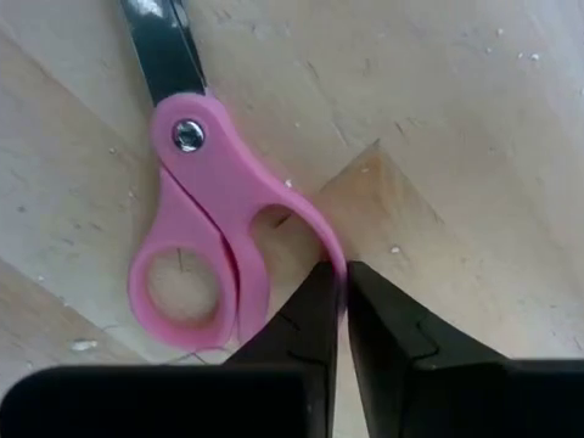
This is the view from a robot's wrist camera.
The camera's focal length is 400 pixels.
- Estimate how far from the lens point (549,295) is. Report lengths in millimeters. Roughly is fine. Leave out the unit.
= 114
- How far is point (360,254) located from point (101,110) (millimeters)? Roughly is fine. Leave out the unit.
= 72
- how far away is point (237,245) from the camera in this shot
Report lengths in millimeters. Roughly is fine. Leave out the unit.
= 101
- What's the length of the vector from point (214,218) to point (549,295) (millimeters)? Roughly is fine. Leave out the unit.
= 100
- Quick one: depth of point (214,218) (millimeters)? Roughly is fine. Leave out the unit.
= 97
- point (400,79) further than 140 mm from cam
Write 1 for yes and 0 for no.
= 0
